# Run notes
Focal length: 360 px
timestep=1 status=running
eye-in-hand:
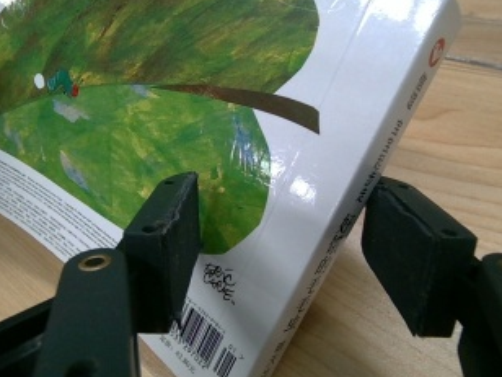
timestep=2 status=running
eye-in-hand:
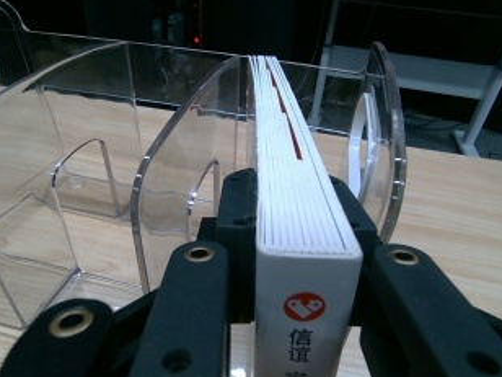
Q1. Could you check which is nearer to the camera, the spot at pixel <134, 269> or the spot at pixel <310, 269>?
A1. the spot at pixel <310, 269>

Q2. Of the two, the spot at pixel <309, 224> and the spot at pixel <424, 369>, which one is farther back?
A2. the spot at pixel <309, 224>

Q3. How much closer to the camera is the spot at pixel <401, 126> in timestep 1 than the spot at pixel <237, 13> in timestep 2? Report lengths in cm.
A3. 148.9 cm

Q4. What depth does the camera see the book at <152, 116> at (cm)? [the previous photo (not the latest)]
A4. approx. 10.1 cm

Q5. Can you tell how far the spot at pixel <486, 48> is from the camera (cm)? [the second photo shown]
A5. approx. 147.6 cm

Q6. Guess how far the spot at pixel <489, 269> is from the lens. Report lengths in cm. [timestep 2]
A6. approx. 25.5 cm

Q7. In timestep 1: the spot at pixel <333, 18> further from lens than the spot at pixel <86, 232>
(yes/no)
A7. no

